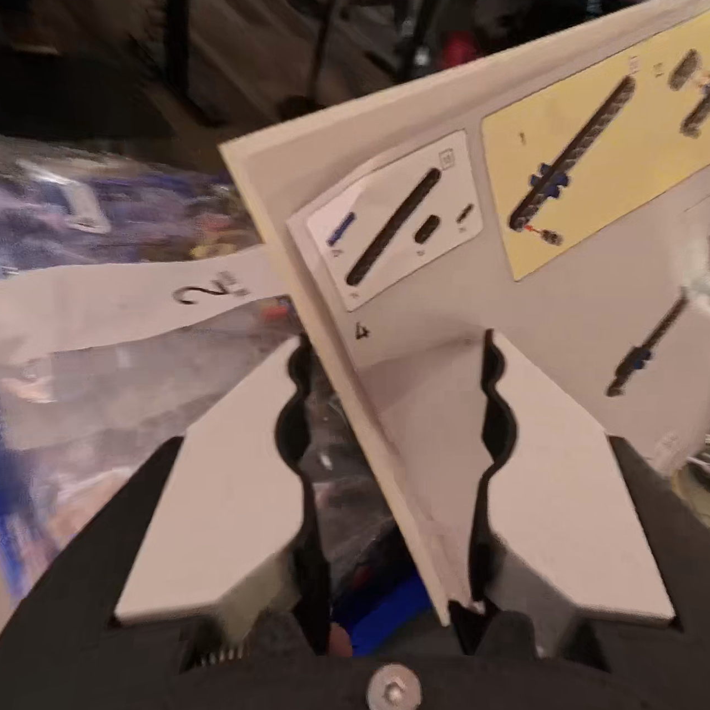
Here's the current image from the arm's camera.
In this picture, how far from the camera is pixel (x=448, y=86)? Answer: 5.0 inches
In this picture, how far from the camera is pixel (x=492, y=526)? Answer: 2.7 inches
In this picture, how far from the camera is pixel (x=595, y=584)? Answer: 2.3 inches
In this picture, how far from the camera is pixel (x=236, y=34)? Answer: 90.1 inches
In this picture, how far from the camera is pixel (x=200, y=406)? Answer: 6.8 inches
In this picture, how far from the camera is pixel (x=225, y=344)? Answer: 7.4 inches
